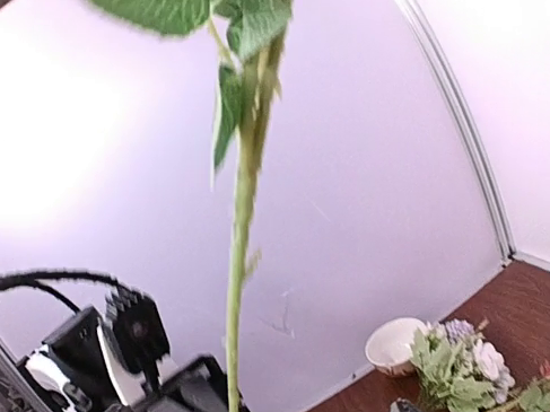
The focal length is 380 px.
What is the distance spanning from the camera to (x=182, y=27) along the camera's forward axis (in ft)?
0.28

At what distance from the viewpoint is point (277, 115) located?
0.63 meters

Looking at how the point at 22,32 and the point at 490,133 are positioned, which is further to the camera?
the point at 490,133

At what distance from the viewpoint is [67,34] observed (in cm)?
53.3

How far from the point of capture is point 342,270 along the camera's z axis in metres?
0.70

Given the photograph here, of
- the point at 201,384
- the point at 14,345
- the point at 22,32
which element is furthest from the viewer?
the point at 14,345

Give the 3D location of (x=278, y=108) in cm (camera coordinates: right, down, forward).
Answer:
(0.6, -16.2, 62.7)

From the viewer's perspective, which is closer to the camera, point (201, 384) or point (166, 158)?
point (201, 384)

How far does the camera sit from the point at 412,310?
2.449 feet

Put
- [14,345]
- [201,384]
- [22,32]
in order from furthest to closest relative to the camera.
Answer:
[14,345], [22,32], [201,384]

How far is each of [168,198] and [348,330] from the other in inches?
16.64

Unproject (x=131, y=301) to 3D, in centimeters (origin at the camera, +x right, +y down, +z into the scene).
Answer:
(-8.9, 6.0, 22.3)

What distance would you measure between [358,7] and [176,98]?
14.58 inches

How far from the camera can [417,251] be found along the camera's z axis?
0.73 m

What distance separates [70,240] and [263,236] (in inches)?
13.12

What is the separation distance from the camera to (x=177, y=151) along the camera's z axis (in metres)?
0.61

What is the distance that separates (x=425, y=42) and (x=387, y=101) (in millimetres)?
150

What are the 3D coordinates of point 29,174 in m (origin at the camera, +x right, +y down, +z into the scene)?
(-0.410, -0.057, 0.551)

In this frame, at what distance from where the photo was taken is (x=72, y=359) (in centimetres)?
26.8

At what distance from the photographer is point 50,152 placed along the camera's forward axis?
21.88 inches

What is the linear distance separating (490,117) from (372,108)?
237 millimetres

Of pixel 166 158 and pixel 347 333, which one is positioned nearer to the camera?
pixel 166 158

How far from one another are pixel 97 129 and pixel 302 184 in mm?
356
